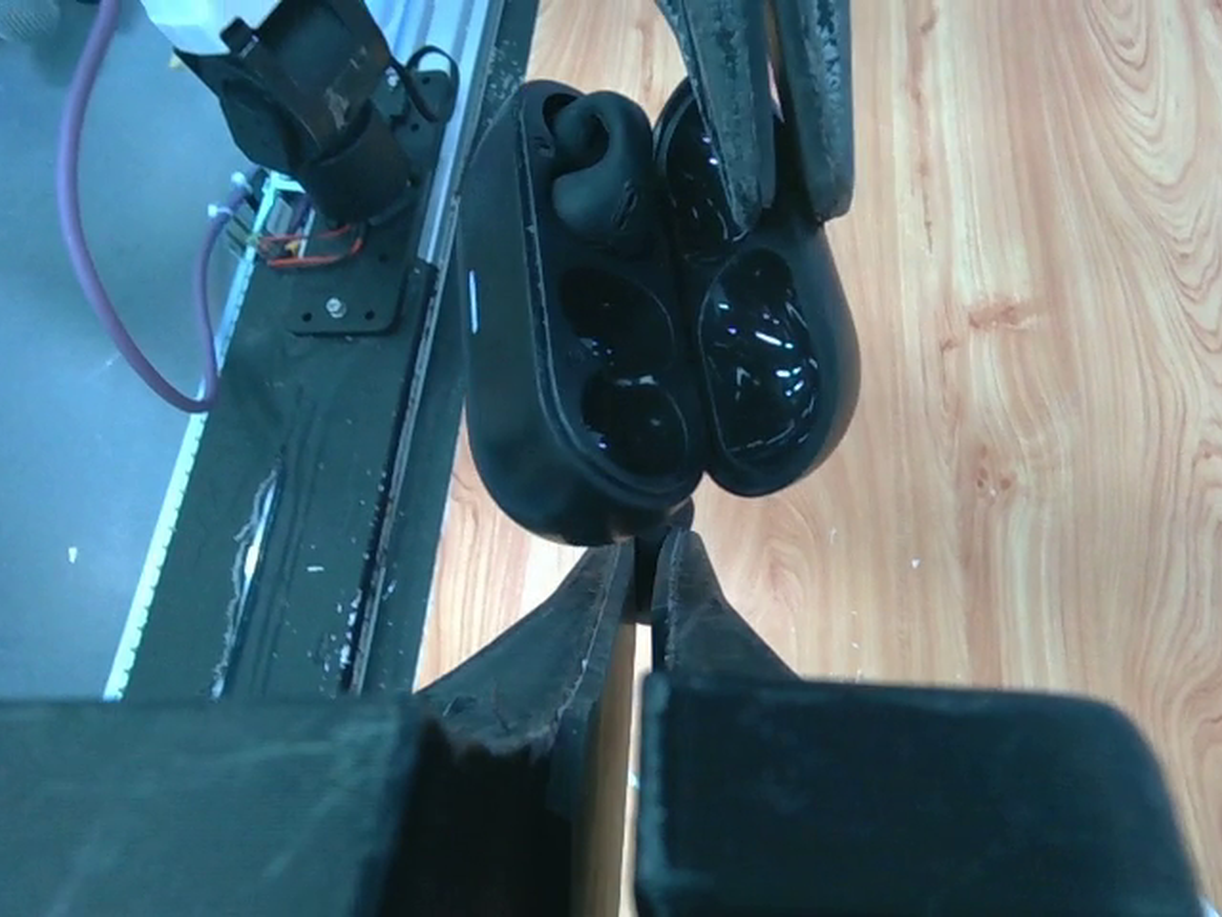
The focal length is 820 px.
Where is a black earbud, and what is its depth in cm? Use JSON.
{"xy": [604, 199], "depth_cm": 10.0}
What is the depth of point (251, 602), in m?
0.423
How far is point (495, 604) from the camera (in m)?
0.405
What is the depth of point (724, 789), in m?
0.032
